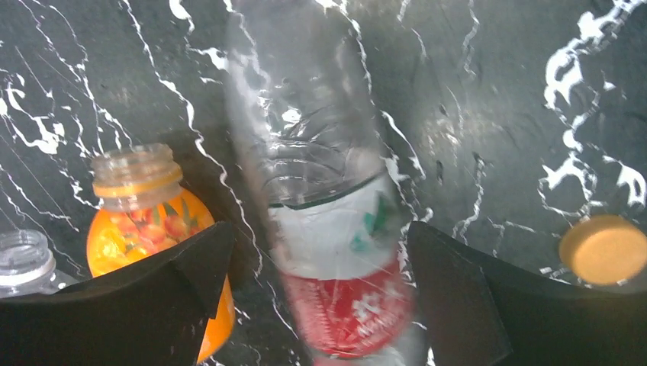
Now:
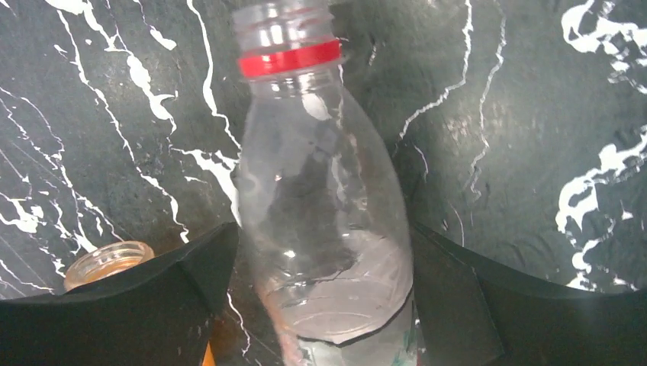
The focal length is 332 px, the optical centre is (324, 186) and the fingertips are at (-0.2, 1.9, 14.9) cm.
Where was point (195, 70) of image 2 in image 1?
out of view
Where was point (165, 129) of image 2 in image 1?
[183, 30]
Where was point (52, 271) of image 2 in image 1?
[70, 196]
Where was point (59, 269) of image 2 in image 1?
[77, 193]
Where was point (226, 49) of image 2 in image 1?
out of view
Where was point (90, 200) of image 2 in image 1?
[110, 112]
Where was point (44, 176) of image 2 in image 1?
[67, 89]
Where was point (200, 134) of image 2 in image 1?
[215, 33]
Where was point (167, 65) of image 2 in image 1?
out of view
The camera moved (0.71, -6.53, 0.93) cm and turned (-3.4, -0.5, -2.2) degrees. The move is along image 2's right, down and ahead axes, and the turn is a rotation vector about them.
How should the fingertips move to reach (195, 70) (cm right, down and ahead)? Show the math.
In image 1: out of view, so can't triangulate
Depth by eye ≈ 13.8 cm
Right of the camera = (x − centre x) × depth / focal length = (195 − 324) × 13.8 / 332 = -5.4 cm
Down from the camera = (y − centre y) × depth / focal length = (70 − 186) × 13.8 / 332 = -4.8 cm
From the fingertips = (right, down, depth) − fingertips = (-5.4, -4.8, 13.8) − (-0.2, 1.9, 14.9) = (-5.2, -6.7, -1.1) cm
If I closed now, would that point be between the fingertips? no
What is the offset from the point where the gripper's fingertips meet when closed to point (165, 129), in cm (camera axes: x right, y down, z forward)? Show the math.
In image 1: (183, 30)
Lens distortion: small
Corrected for the turn = (183, 30) rotated by (3.4, 0.5, 2.2) degrees = (189, 0)
Disparity in y = 0 − 129 = -129 px
Pixels from centre = 0 − 186 = -186 px
Depth = (focal length × move down − pixels from centre × move ahead) / disparity = (332 × (-6.53) − (-186) × 0.93) / (-129) = (-2167.96 − (-172.98)) / (-129) = -1994.98 / (-129) = 15.5 cm
Right of the camera = (x − centre x) × depth / focal length = (165 − 324) × 15.5 / 332 = -7.4 cm
Down from the camera = (y − centre y) × depth / focal length = (129 − 186) × 15.5 / 332 = -2.7 cm
From the fingertips = (right, down, depth) − fingertips = (-7.4, -2.7, 15.5) − (-0.2, 1.9, 14.9) = (-7.2, -4.6, 0.6) cm
If I closed now, would that point be between the fingertips? no
